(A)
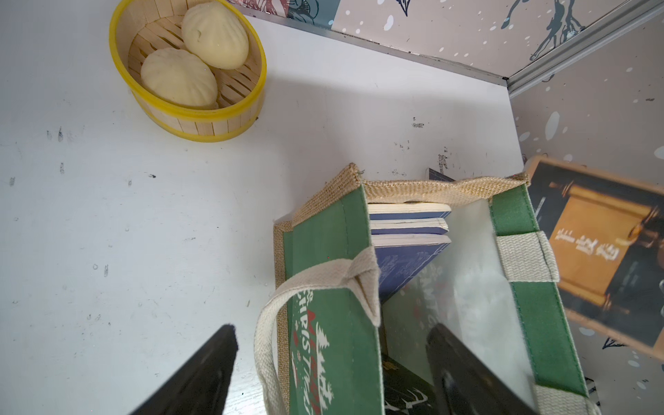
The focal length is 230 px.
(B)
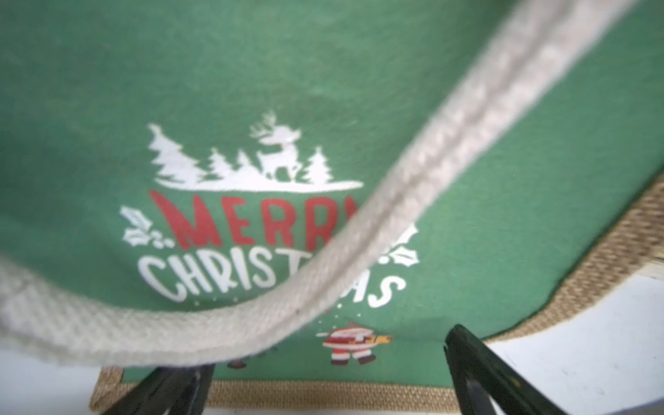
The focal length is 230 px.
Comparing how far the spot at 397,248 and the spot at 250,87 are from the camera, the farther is the spot at 397,248.
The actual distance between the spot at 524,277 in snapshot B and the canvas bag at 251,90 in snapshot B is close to 0.119m.
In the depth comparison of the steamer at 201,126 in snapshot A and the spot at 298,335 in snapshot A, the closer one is the spot at 298,335 in snapshot A.
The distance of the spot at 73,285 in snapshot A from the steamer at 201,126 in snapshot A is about 0.208m.
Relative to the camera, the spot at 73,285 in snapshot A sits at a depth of 0.246m.
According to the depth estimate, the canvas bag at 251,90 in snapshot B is 0.050m from the camera.
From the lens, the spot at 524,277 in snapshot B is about 0.096m away.
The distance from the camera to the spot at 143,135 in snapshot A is 0.294m.
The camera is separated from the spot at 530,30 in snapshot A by 0.524m.
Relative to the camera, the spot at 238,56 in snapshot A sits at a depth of 0.300m.
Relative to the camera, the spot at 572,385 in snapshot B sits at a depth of 0.157m.
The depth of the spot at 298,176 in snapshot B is 0.063m.
